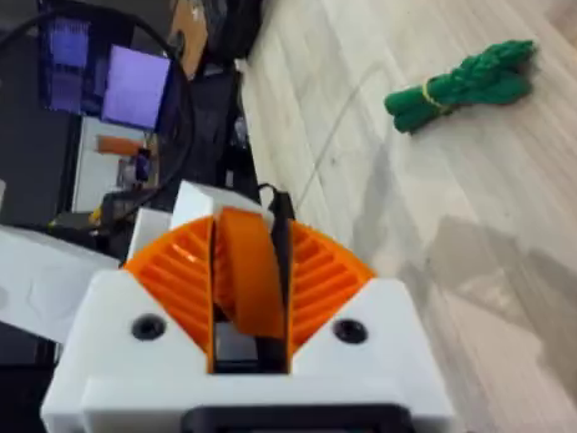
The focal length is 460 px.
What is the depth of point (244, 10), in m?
0.633
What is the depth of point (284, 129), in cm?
54.0
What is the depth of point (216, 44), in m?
0.675
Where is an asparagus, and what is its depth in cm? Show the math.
Location: (457, 81)
Opposite edges: (394, 125), (532, 59)
Apparent span = sqrt((532 - 394)^2 + (125 - 59)^2) = 153 px
Actual span ≈ 9.0 cm
Depth = focal length * actual span / apparent span = 460 * 9.0 / 153 = 27.1 cm
